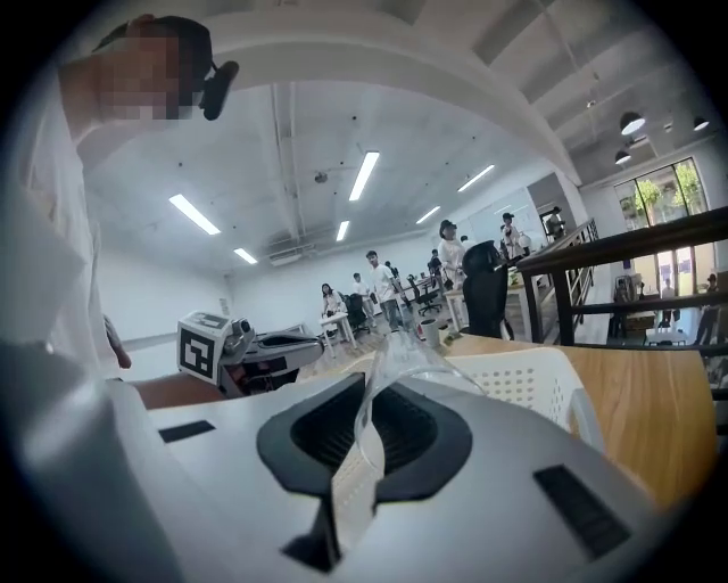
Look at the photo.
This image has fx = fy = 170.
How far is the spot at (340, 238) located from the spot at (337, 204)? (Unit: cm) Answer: 103.3 centimeters
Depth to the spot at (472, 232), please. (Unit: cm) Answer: 465.0 centimeters
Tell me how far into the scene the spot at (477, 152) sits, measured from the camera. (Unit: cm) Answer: 333.1 centimeters
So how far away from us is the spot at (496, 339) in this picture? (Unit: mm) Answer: 595 millimeters
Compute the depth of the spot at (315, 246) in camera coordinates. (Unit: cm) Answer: 526.9 centimeters
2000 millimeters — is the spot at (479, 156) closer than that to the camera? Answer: No
